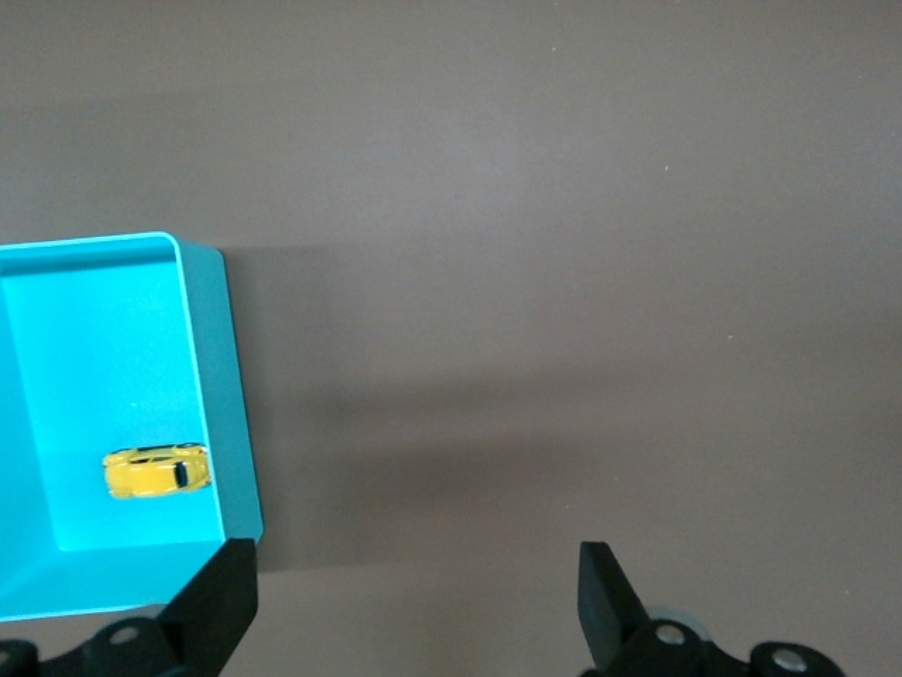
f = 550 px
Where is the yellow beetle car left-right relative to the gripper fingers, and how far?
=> 0.266 m left.
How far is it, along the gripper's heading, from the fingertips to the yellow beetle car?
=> About 0.348 m.
